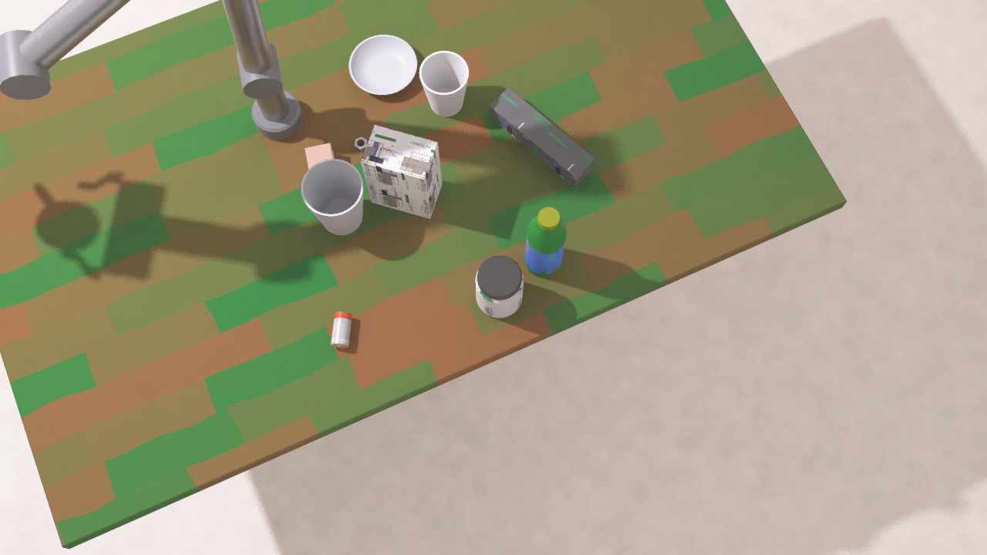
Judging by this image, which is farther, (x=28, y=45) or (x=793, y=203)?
(x=793, y=203)

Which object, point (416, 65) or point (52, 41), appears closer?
point (52, 41)

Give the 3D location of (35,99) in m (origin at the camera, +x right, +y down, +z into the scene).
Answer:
(-0.744, -0.288, 1.759)

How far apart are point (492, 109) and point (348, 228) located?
0.980 ft

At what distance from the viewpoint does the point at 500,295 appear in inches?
60.97

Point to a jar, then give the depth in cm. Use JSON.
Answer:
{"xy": [499, 286], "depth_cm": 155.3}

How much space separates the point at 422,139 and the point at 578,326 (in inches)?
38.93

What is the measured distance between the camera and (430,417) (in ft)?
7.850

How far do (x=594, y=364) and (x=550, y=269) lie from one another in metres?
0.839

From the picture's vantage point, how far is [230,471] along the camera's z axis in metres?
1.566

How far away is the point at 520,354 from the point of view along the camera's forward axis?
8.004 feet

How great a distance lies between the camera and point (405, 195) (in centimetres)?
162.9

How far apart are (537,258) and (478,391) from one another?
2.869 ft

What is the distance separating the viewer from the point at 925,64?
2680 millimetres

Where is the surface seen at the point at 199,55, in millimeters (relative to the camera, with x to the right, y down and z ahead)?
(-485, -366, 1786)

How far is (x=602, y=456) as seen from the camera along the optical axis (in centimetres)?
236.6

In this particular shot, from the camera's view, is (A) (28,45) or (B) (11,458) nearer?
(A) (28,45)

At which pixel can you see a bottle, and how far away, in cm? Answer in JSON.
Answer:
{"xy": [545, 243], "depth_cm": 153.6}

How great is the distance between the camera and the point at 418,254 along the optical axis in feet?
5.493
